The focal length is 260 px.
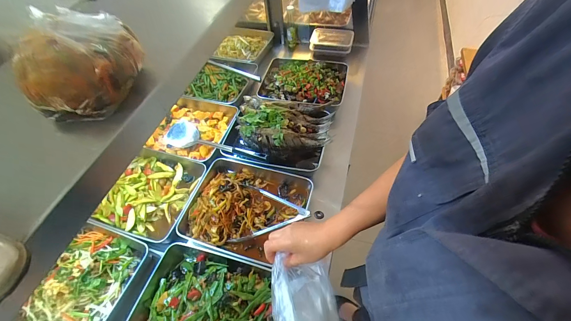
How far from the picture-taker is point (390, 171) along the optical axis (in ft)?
1.484

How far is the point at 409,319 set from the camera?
0.796ft

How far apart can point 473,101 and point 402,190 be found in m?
0.115

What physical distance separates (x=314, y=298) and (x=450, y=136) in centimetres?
39.0

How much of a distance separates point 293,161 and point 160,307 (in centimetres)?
48.0

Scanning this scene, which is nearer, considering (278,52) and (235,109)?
(235,109)

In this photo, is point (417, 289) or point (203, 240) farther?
point (203, 240)

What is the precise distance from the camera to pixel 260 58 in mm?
1048

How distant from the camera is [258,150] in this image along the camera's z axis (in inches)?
29.10

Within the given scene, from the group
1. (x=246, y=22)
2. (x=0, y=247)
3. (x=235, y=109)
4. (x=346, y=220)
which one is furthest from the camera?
(x=246, y=22)

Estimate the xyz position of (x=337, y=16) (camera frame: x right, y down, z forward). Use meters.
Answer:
(0.223, -0.621, 1.117)

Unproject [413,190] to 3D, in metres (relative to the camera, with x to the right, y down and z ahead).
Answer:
(0.135, 0.032, 0.274)

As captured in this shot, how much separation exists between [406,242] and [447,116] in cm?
12.6

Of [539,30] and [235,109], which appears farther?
[235,109]

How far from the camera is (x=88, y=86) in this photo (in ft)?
0.922

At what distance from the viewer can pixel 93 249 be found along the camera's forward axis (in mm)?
630

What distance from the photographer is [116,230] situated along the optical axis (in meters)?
0.643

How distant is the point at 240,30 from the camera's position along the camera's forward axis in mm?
1070

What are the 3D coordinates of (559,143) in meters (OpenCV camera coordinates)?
(0.161, -0.010, 0.152)

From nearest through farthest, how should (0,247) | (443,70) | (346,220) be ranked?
(0,247)
(346,220)
(443,70)

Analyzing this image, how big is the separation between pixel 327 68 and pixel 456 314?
0.838 m

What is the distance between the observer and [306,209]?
61.4cm

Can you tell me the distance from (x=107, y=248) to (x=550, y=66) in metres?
0.829
